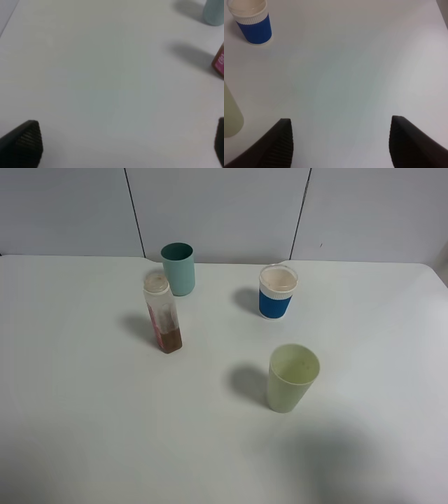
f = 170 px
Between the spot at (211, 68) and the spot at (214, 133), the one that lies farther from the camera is the spot at (211, 68).
